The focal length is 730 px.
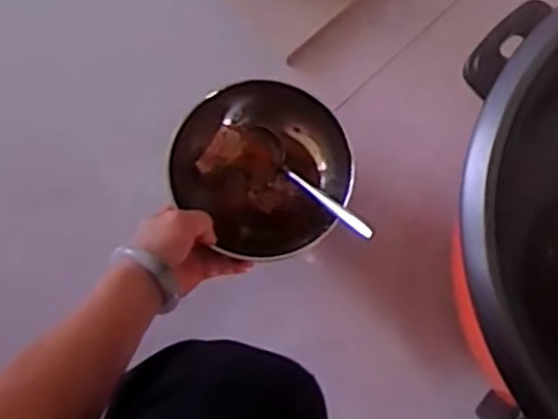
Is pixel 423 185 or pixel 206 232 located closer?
pixel 206 232

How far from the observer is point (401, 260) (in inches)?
28.77

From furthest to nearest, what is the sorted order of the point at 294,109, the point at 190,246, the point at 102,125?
the point at 102,125 > the point at 294,109 > the point at 190,246

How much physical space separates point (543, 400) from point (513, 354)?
36 mm

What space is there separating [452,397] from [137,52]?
0.514 meters

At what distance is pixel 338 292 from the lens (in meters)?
0.728

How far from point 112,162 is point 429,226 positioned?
1.325 feet

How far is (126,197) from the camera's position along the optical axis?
93.1cm

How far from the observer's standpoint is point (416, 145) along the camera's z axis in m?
0.757

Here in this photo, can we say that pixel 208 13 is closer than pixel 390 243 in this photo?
No

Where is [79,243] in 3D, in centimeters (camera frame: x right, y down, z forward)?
(-25.6, 4.4, 93.9)

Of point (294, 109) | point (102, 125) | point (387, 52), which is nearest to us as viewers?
point (294, 109)

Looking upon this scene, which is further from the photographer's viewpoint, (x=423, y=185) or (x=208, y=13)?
(x=208, y=13)

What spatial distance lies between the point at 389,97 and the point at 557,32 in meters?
0.262

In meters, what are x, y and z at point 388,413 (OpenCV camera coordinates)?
(0.113, 0.210, 0.744)

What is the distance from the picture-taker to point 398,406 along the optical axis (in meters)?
0.744

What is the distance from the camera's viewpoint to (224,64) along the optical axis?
0.885 meters

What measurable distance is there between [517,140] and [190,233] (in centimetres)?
30.1

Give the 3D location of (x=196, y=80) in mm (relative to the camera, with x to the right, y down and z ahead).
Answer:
(-101, -156, 884)

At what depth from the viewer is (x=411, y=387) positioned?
744mm

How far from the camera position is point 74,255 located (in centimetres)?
94.8

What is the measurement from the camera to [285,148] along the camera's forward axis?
2.286 feet

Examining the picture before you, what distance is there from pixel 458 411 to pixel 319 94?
1.167 feet
